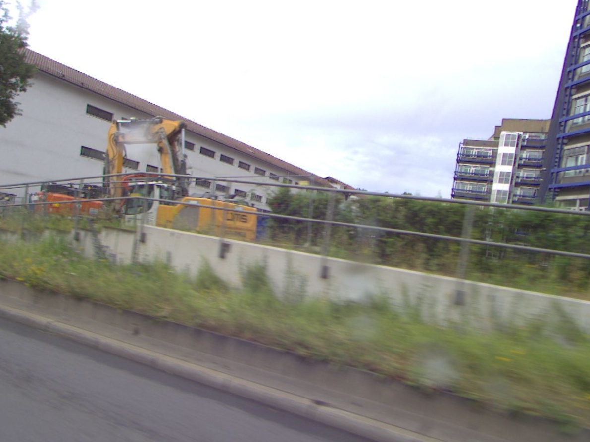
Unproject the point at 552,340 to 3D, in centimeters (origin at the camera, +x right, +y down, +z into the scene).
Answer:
(269, 121, 514)

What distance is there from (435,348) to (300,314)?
74.3 inches

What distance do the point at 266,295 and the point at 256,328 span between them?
4.09 ft

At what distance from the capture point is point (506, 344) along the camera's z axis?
17.7 ft

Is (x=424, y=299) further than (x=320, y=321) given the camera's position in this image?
Yes

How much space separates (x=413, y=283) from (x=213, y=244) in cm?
361

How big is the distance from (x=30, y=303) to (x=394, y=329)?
584 centimetres

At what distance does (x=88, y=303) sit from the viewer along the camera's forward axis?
7.10 metres

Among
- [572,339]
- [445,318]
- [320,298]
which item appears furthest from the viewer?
[320,298]

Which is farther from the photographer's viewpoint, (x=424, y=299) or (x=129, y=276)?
(x=129, y=276)

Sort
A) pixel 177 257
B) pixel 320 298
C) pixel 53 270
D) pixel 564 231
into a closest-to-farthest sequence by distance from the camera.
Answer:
1. pixel 320 298
2. pixel 53 270
3. pixel 177 257
4. pixel 564 231

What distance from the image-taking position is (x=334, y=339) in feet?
18.5

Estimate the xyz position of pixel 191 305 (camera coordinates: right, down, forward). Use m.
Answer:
(-1.46, 1.14, 6.75)

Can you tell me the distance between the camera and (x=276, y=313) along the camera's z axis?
6.55m

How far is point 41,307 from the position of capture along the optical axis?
764 centimetres

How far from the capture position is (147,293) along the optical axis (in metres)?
7.23

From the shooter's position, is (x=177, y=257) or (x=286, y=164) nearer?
(x=177, y=257)

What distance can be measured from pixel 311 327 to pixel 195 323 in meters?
1.49

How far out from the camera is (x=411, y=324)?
6108 millimetres

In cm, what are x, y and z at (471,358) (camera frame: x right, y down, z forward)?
(181, 136, 498)

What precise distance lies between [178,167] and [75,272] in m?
12.3

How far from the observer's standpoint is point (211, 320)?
243 inches

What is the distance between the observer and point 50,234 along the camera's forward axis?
10105 millimetres
